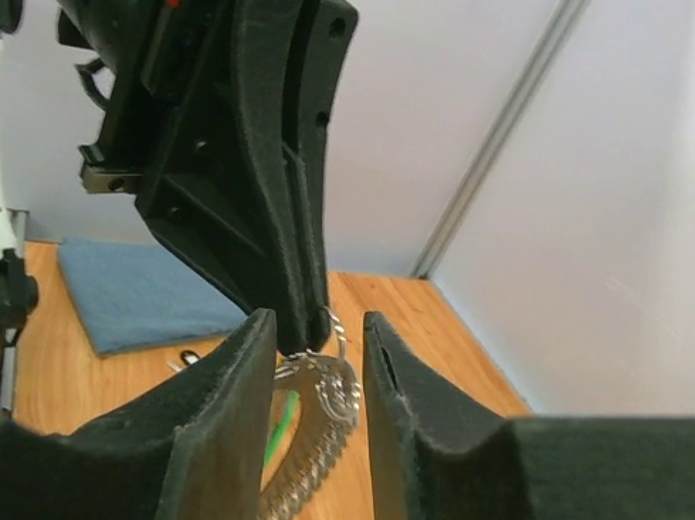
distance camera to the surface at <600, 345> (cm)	81.6
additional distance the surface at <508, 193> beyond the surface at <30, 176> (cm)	24.5
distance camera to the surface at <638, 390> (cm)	76.0
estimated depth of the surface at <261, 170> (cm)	17.6
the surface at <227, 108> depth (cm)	18.0
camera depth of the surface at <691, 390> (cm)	70.6
